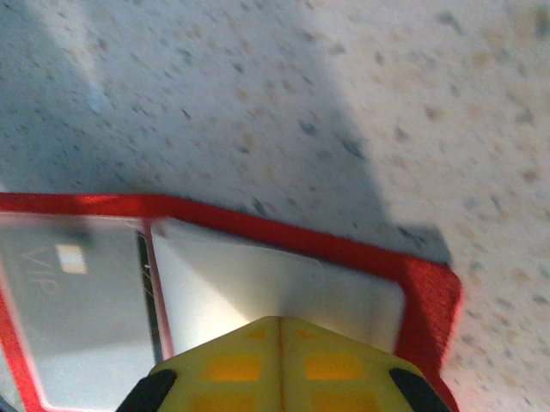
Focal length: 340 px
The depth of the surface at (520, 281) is 6.7 centimeters.
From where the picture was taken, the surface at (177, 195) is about 11.0 centimeters away.
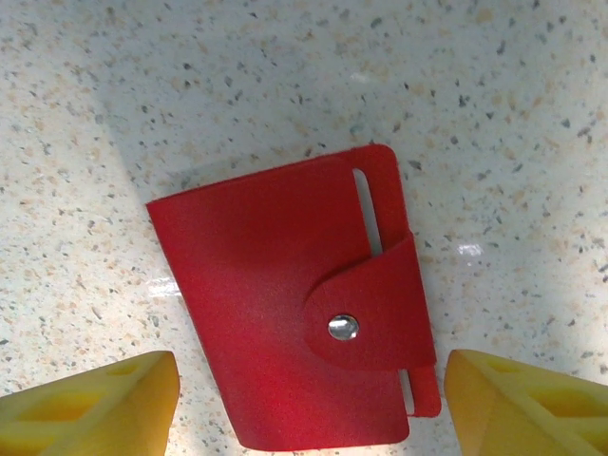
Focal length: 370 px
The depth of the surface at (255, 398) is 13.9 centimeters.
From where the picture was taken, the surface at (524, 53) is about 10.5 centimeters away.
